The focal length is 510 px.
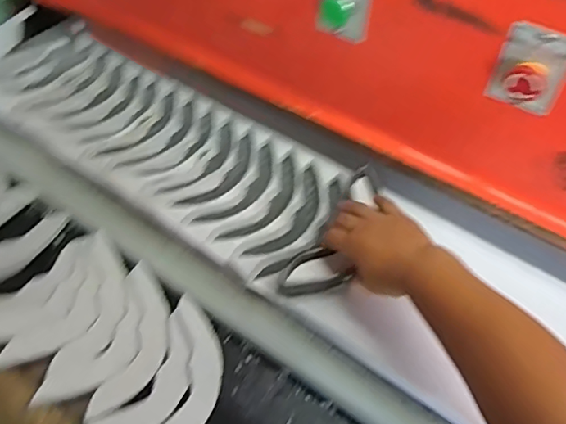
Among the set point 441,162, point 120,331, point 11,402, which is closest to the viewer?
point 11,402

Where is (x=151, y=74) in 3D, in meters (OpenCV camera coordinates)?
(-0.222, -0.235, 0.839)

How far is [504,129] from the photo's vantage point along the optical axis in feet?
2.008

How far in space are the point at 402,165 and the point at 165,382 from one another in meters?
0.382

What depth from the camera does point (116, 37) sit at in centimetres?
88.8

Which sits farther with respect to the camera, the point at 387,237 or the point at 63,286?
the point at 63,286

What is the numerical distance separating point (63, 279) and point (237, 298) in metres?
0.213

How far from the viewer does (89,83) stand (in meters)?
0.825

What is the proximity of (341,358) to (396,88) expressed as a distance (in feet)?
1.106

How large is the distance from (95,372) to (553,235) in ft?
1.744

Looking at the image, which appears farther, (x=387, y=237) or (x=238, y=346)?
(x=238, y=346)

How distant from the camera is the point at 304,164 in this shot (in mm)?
734

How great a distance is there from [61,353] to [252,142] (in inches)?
14.77

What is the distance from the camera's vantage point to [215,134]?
76.7 centimetres

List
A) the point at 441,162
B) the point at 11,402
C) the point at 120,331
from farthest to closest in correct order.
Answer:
the point at 441,162, the point at 120,331, the point at 11,402

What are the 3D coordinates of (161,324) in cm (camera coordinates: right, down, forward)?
(-14.2, 12.9, 61.3)

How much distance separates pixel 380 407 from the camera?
0.573m

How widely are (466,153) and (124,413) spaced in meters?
0.497

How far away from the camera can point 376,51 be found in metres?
0.617

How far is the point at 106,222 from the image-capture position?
0.678 metres

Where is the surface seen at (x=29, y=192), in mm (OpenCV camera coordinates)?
(-356, -29, 716)

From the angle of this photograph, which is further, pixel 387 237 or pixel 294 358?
pixel 294 358

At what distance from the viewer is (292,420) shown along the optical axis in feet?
1.887
